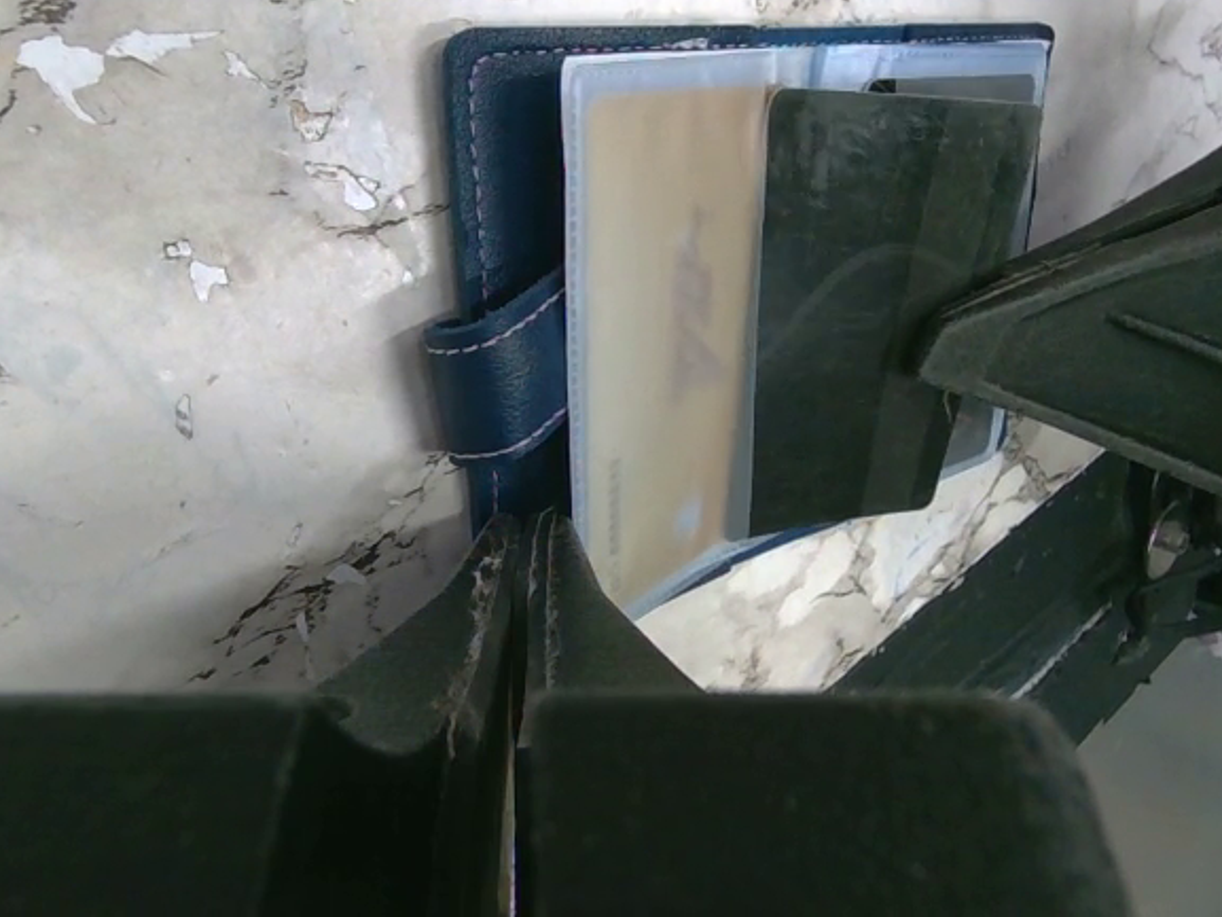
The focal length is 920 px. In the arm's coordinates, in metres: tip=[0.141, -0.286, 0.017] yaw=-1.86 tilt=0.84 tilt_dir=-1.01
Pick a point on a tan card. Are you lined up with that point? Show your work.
Tan card: at (676, 142)
Going straight down, the gripper lands at: (508, 522)
Gap right in the picture ≈ 0.023 m
Gap up in the picture ≈ 0.061 m
Picture right, in the arm's axes = (cos(yaw), sin(yaw)) = (cos(-1.86), sin(-1.86)) = (-0.285, -0.958)
Picture up, in the arm's axes = (-sin(yaw), cos(yaw)) = (0.958, -0.285)
Move = gap right × picture right + gap up × picture up = 0.023 × (-0.285, -0.958) + 0.061 × (0.958, -0.285) = (0.052, -0.039) m
New position = tip + move = (0.141, -0.286) + (0.052, -0.039) = (0.193, -0.325) m
Length of the move = √(0.052² + (-0.039)²) = 0.065 m
Lined up (within 0.02 m)? 0.065 ≥ 0.02, so no
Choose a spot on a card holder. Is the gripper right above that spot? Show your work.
Card holder: at (496, 350)
Going straight down, the gripper lands at: (508, 522)
Gap right in the picture ≈ -0.010 m
Gap up in the picture ≈ 0.033 m
Picture right, in the arm's axes = (cos(yaw), sin(yaw)) = (cos(-1.86), sin(-1.86)) = (-0.285, -0.958)
Picture up, in the arm's axes = (-sin(yaw), cos(yaw)) = (0.958, -0.285)
Move = gap right × picture right + gap up × picture up = -0.010 × (-0.285, -0.958) + 0.033 × (0.958, -0.285) = (0.034, 0.000) m
New position = tip + move = (0.141, -0.286) + (0.034, 0.000) = (0.175, -0.286) m
Length of the move = √(0.034² + 0.000²) = 0.034 m
Lined up (within 0.02 m)? 0.034 ≥ 0.02, so no
